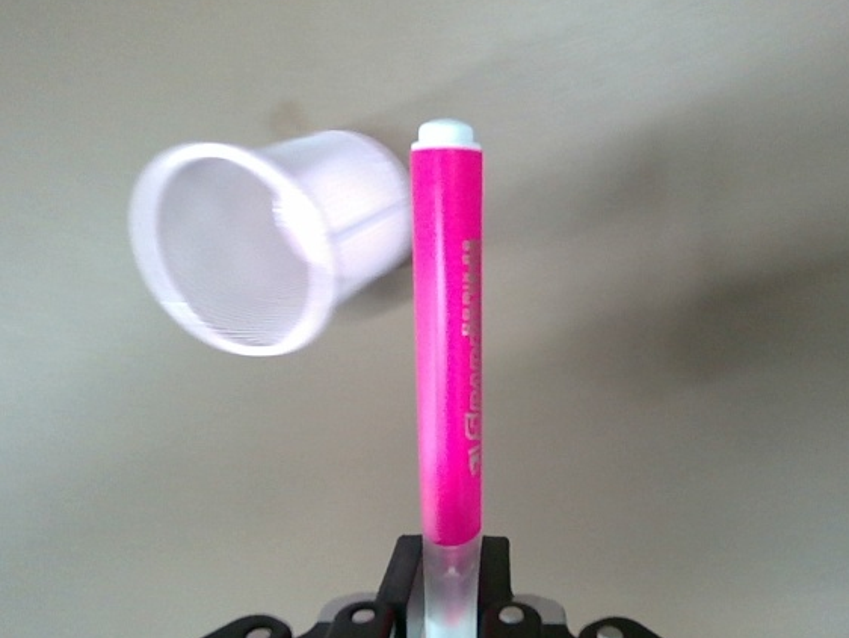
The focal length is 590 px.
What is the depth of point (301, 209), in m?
0.232
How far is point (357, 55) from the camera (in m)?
0.282
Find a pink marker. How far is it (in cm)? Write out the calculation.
Pixel: (447, 157)
Opposite edges: (417, 393), (481, 393)
Size in pixels = 481 - 417 = 64 px
Actual size: about 1.4 cm
Distance from the camera = focal length * actual size / size in pixels = 590 * 1.4 / 64 = 12.9 cm
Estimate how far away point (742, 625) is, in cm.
36.6
